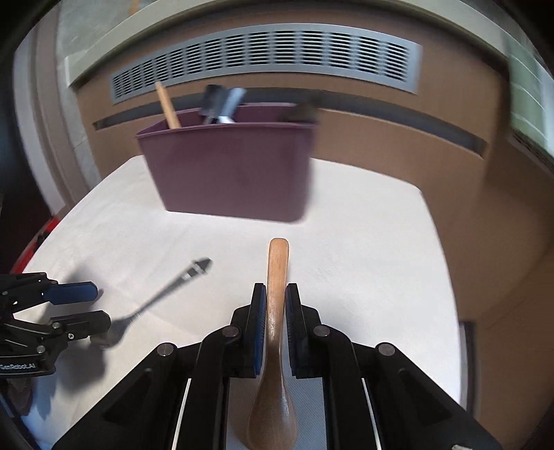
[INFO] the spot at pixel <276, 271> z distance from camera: 5.4 inches
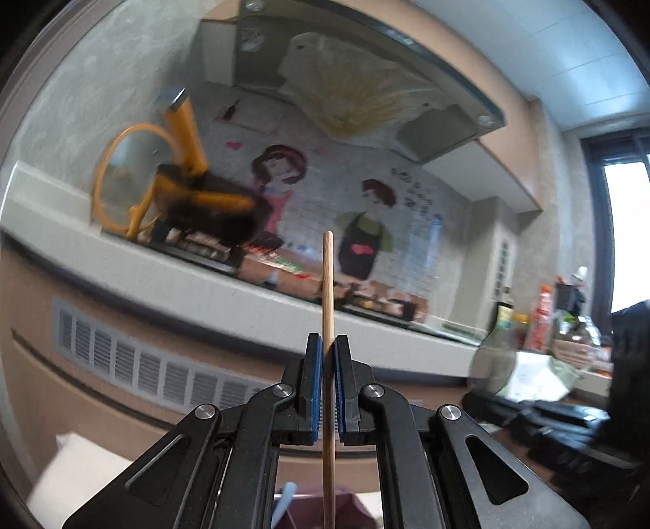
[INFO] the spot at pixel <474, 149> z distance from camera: 29.0 inches
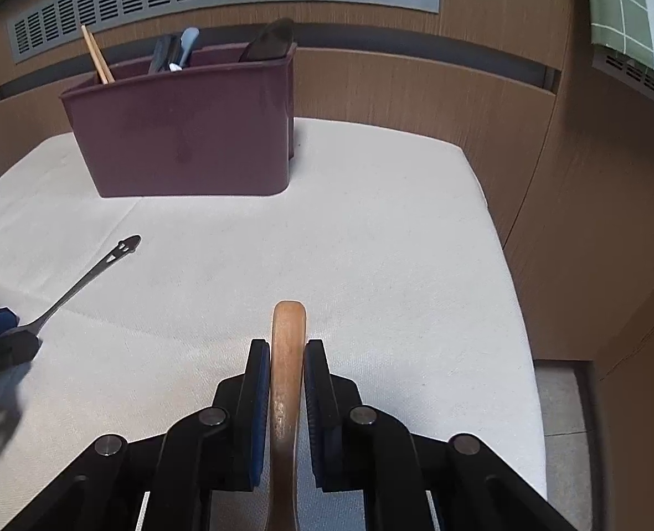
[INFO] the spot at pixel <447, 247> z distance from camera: 8.9 inches
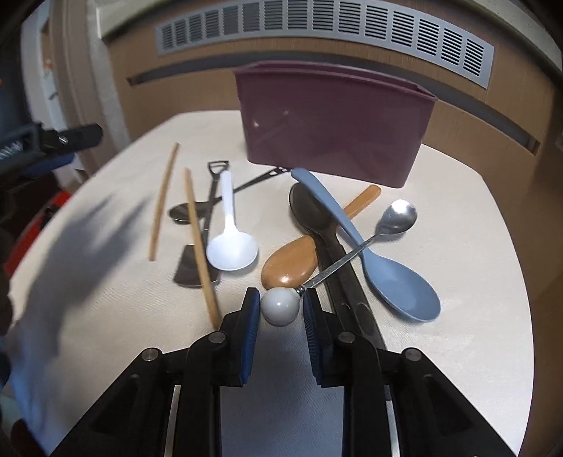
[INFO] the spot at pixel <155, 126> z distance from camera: 17.8 inches
